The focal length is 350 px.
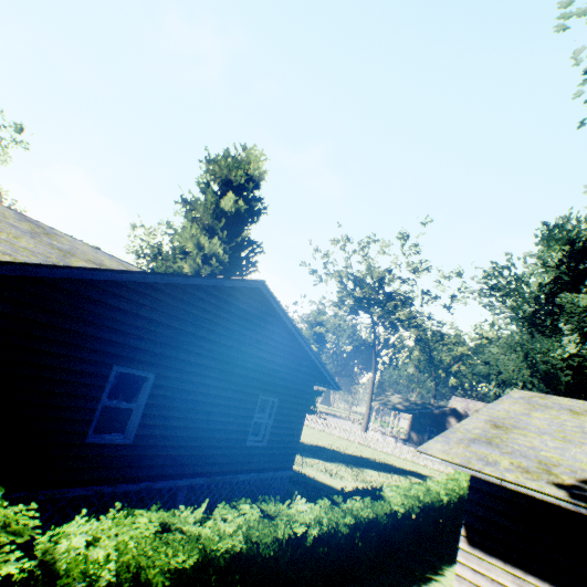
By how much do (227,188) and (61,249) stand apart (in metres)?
18.6

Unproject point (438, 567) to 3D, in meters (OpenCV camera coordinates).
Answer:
(4.44, 8.42, 10.35)

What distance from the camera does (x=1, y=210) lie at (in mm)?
9367

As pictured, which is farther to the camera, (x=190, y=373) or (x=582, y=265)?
(x=582, y=265)

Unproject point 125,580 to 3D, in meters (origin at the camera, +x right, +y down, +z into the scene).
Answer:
(-1.99, 3.41, 4.06)

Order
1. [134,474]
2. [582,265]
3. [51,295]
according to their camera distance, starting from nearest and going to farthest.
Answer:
[51,295] → [134,474] → [582,265]

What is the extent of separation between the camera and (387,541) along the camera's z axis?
9140 mm

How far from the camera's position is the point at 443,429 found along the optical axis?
41.1m

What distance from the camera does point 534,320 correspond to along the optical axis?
2000 centimetres

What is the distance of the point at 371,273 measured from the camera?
35.0 metres

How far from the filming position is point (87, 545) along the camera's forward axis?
4.18m

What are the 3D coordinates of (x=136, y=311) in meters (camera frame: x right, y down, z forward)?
(-3.43, 0.41, 7.80)

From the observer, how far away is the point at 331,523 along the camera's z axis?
730 centimetres

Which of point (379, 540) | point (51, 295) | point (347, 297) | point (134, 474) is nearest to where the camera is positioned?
point (51, 295)

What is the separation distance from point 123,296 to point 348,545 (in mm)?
7446

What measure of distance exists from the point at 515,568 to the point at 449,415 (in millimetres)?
39555

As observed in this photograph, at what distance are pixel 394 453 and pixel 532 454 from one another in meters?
34.1

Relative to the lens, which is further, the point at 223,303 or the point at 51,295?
the point at 223,303

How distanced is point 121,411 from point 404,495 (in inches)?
491

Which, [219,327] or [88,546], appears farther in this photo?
[219,327]

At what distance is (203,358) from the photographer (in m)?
9.36

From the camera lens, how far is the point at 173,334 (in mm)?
8568

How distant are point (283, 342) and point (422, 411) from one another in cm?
3742
